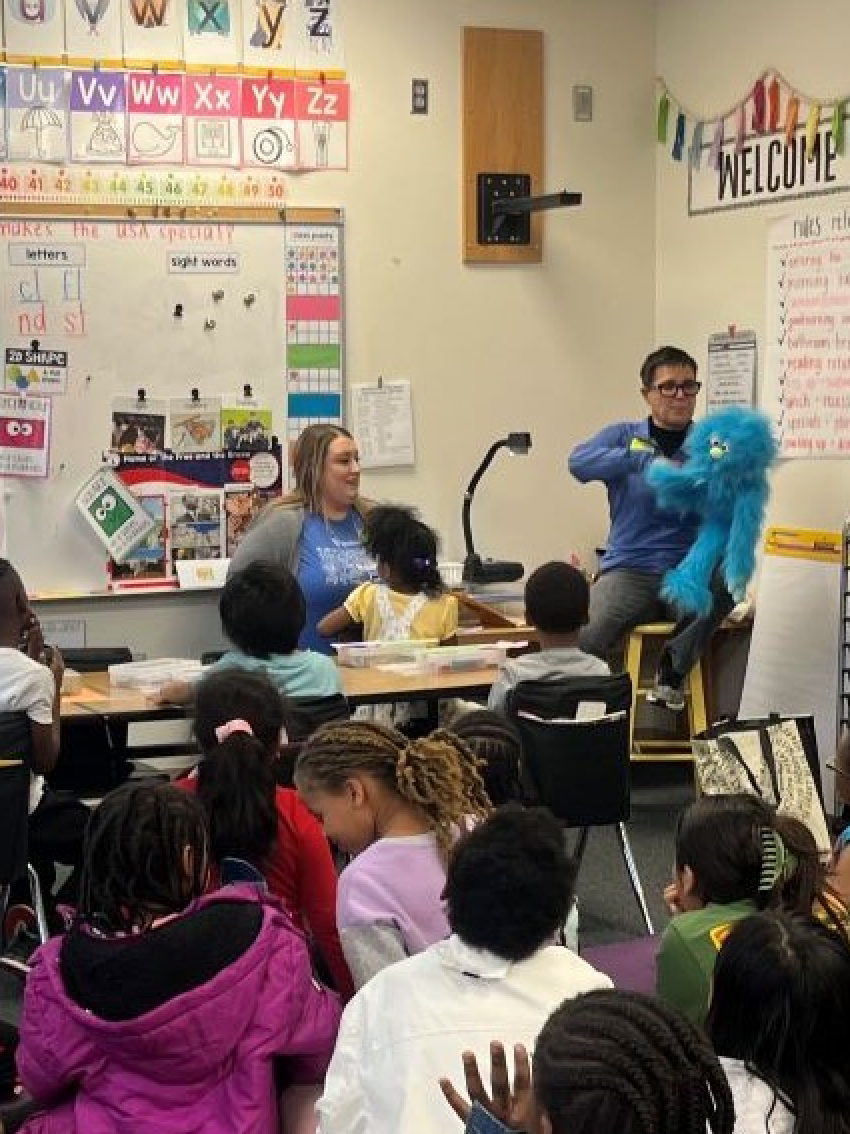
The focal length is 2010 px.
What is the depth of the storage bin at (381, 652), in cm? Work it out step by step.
Edges: (335, 655), (435, 652)
Actual span: about 27.5 cm
Span in the image = sqrt((435 - 335)^2 + (655 - 652)^2) = 100 px
Depth = focal length * actual span / span in the image = 2010 * 27.5 / 100 = 552.8 cm
